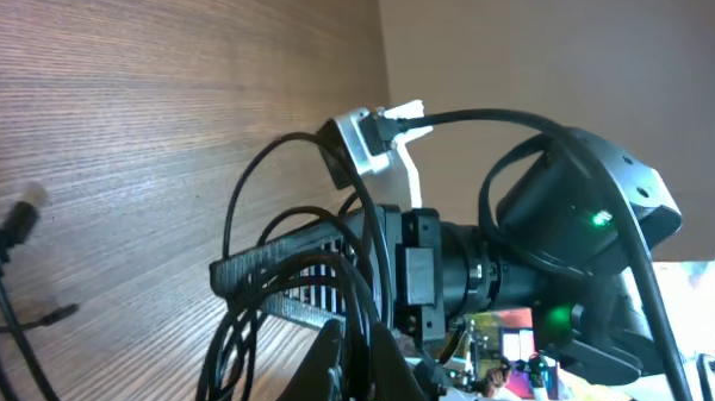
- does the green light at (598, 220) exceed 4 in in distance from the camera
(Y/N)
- Y
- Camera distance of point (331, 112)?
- Approximately 23.6 in.
